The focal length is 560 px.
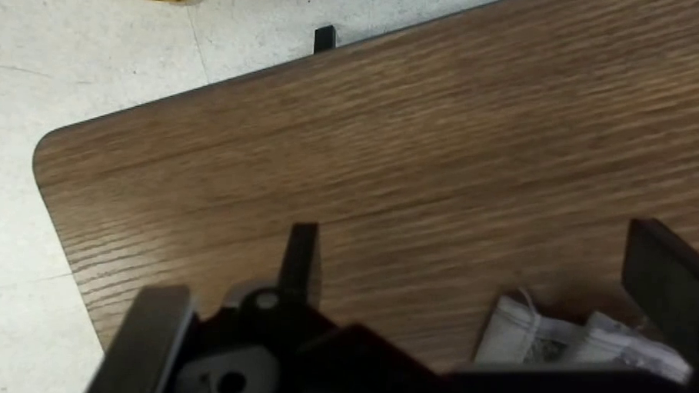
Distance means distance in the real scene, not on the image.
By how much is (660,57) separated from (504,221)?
0.248ft

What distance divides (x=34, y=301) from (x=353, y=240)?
1.142 metres

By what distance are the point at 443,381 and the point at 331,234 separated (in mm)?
137

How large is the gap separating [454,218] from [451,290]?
1.14 inches

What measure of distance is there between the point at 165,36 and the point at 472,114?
34.61 inches

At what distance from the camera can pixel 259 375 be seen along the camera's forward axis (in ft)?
0.383

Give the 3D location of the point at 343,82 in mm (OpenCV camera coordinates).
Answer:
(-2, -41, 204)

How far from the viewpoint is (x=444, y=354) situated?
0.728 ft

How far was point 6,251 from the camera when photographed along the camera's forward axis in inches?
44.85

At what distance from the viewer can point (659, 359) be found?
0.620 feet

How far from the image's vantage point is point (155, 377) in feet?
0.306

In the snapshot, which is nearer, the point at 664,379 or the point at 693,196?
the point at 664,379

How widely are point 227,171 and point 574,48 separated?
135 mm

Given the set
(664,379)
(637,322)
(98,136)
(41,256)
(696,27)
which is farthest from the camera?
(41,256)

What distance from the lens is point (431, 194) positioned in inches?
8.18

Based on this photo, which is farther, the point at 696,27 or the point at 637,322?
the point at 637,322

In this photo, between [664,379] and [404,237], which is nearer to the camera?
[664,379]

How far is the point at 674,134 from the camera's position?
185 millimetres

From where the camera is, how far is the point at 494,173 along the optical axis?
7.91 inches

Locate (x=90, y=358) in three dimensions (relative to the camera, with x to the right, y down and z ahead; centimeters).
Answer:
(-51.6, 32.2, 117.1)

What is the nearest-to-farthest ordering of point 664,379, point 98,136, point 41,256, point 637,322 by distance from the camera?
point 664,379, point 637,322, point 98,136, point 41,256

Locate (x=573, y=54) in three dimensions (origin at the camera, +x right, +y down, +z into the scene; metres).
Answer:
(0.075, -0.048, 0.185)

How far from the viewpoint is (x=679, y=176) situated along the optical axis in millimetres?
188
